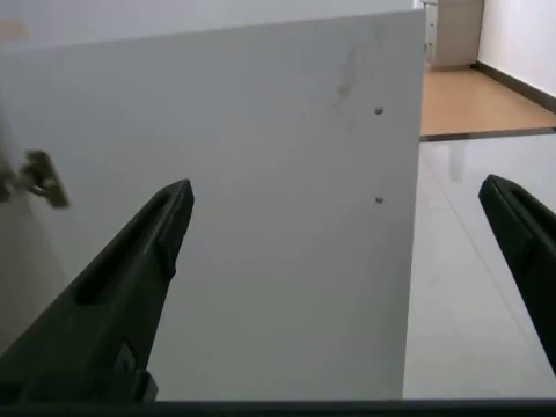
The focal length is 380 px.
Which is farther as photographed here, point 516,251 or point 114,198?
point 114,198

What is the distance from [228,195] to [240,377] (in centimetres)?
28.0

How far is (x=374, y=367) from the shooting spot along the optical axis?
53.3 cm

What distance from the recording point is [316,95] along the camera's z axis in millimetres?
363

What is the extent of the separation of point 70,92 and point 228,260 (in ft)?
0.749

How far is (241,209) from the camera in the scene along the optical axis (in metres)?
0.420

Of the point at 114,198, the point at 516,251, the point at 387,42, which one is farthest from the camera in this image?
the point at 114,198

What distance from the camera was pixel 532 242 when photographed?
0.096 metres

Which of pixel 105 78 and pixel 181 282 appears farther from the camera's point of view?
pixel 181 282

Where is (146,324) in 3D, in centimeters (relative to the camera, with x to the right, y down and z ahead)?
(-3.2, 2.9, 9.7)

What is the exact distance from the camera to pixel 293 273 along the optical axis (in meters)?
0.459

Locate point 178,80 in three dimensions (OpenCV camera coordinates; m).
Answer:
(-0.092, -0.120, 0.366)

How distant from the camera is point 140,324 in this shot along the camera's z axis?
9.3 centimetres

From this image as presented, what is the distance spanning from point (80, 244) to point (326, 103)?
307 mm

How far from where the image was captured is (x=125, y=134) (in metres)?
0.388

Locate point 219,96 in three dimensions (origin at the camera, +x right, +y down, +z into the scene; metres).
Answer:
(-0.055, -0.107, 0.371)

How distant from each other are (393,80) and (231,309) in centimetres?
32.5

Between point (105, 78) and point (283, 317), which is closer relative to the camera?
point (105, 78)

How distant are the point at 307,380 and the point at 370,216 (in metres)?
0.276

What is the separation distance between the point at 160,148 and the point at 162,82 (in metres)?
0.064

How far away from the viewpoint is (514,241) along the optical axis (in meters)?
0.103

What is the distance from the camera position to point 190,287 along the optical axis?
0.466 meters

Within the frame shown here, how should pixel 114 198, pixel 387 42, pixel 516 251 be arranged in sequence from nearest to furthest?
pixel 516 251, pixel 387 42, pixel 114 198
